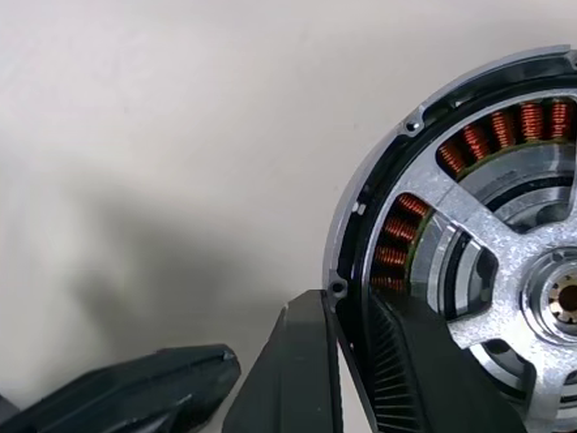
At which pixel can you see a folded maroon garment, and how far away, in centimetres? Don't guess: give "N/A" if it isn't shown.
N/A
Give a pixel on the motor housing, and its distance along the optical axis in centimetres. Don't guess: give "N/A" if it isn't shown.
(x=396, y=181), 9.7 centimeters
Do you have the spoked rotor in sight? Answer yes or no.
yes
